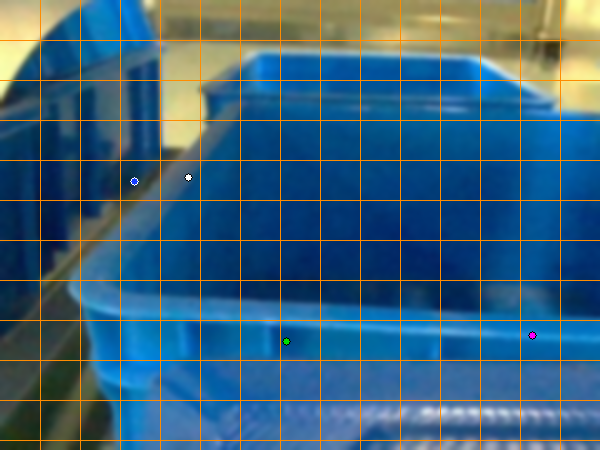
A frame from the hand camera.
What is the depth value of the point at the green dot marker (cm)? Roughly 23.1 centimeters
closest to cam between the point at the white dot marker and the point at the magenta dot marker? The point at the magenta dot marker
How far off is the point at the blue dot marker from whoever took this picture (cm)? Roughly 94.1 centimeters
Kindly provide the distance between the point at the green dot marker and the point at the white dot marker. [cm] Roughly 18.0 centimeters
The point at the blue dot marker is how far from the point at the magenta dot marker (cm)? Roughly 77.3 centimeters
